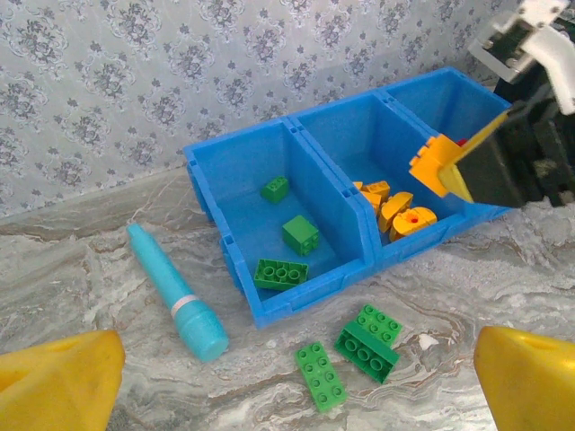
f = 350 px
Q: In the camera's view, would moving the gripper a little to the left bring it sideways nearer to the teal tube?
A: Yes
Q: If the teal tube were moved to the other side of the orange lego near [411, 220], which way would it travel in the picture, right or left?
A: Right
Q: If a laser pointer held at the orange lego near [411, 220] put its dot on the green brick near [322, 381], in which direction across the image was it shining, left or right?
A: Left
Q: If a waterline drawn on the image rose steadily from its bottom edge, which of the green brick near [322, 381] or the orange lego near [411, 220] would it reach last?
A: The orange lego
